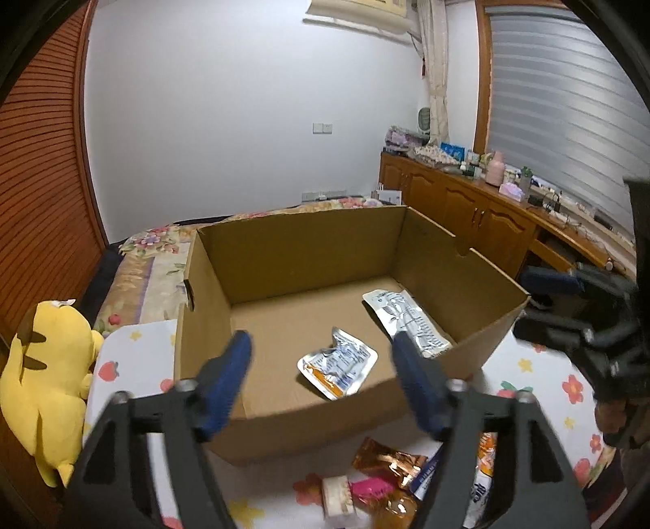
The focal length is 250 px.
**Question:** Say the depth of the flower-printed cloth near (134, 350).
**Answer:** 25.0 centimeters

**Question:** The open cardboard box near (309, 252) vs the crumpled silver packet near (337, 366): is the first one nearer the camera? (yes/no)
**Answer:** no

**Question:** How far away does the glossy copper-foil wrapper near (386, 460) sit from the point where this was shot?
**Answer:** 16.2 centimeters

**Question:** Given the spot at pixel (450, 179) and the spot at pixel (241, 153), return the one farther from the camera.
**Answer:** the spot at pixel (241, 153)

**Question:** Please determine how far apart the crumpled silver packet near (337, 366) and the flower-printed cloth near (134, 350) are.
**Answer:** 26.8 centimeters

